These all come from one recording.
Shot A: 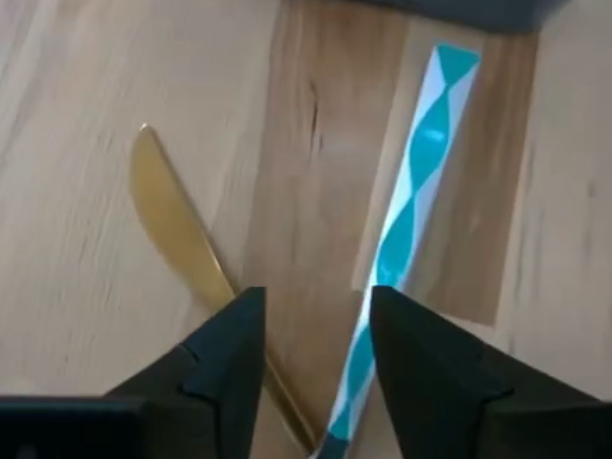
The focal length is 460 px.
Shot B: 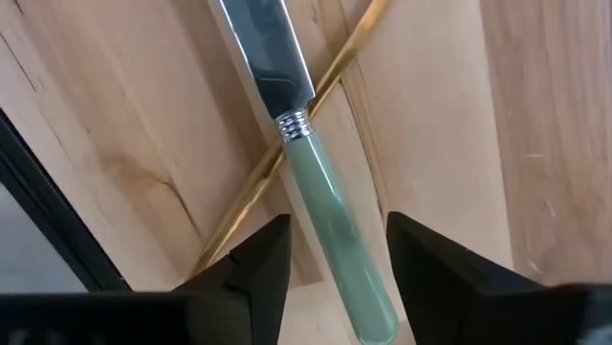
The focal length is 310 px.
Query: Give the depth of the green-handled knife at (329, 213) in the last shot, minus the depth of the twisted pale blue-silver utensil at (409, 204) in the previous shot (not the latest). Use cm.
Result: -2.3cm
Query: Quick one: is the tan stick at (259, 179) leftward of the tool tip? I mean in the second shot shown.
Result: yes
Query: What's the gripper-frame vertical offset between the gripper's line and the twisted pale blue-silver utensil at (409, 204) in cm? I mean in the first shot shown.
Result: up: 1.5cm
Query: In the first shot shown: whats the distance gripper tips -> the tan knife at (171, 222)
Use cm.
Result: 5.4cm
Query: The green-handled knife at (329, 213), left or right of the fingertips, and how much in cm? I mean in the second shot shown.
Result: left: 0.4cm
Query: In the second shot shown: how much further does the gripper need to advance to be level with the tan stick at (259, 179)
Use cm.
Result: 2.7cm
